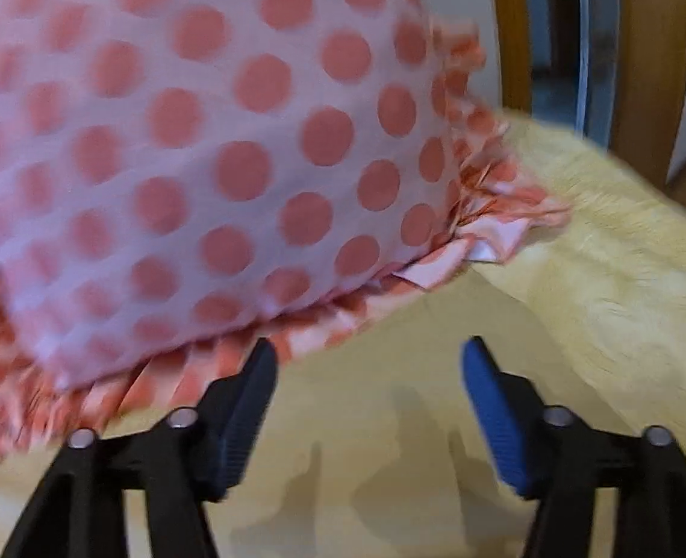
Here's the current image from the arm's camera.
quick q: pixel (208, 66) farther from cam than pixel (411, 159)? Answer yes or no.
no

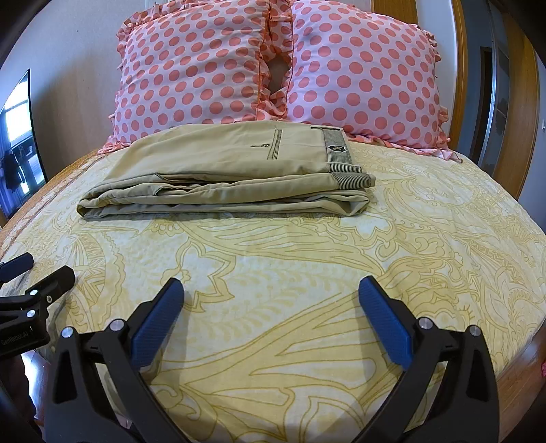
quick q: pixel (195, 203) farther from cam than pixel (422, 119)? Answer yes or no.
no

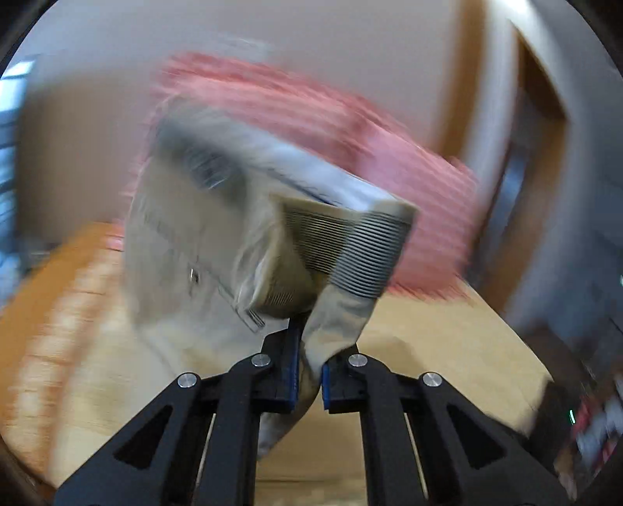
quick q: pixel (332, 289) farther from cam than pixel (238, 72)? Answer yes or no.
no

